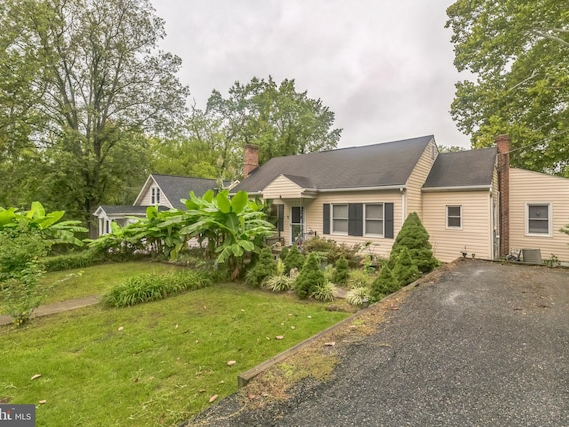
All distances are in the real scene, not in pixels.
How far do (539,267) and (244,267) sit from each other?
8780mm

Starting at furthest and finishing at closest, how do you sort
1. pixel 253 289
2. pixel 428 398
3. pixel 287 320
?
pixel 253 289, pixel 287 320, pixel 428 398

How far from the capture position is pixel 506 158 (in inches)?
466

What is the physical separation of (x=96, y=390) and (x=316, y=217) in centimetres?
1048

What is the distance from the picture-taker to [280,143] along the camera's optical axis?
26171 millimetres

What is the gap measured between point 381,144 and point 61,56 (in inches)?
747

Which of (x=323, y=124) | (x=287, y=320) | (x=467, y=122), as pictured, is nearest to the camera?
(x=287, y=320)

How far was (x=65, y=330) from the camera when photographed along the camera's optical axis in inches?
206

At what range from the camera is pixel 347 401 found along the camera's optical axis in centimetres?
257

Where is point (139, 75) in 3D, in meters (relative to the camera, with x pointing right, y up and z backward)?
(-9.64, 9.19, -19.02)

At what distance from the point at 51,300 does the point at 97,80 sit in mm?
16194

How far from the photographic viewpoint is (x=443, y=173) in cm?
1180

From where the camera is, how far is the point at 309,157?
1640 centimetres

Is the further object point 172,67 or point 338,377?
point 172,67

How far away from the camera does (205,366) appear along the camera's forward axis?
12.1ft

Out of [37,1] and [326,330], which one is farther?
[37,1]

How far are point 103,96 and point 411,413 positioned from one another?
74.1 feet

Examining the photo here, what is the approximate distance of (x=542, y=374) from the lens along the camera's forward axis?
9.60 feet

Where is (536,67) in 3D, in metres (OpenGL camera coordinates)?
(12.60, 7.30, -14.19)

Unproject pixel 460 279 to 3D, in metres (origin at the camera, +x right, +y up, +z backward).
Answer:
(4.35, -1.63, -7.02)

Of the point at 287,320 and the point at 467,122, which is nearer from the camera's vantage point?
the point at 287,320

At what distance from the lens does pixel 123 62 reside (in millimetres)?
18395

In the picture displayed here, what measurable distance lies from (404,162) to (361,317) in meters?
8.90
